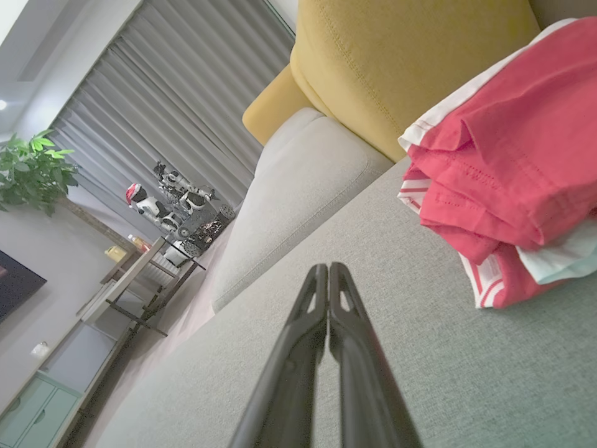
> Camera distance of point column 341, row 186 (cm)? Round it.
approximately 66 centimeters
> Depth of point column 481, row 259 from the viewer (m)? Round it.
approximately 0.17 meters
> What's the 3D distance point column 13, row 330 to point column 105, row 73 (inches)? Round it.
approximately 105 inches
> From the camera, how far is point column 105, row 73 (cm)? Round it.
approximately 352 centimeters
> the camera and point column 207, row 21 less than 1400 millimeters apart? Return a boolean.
false
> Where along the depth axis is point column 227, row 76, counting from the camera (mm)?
approximately 3541 millimeters
